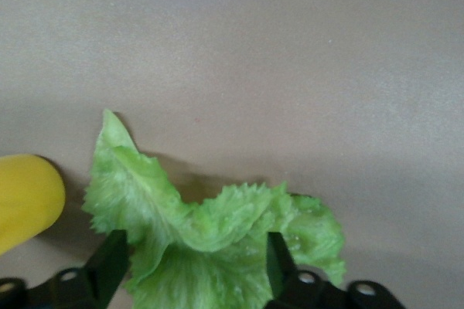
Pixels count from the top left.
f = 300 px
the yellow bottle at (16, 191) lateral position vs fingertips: 86 mm to the left
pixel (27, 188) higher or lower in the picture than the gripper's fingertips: higher
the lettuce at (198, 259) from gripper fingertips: 11 mm
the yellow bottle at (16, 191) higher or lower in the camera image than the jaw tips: higher
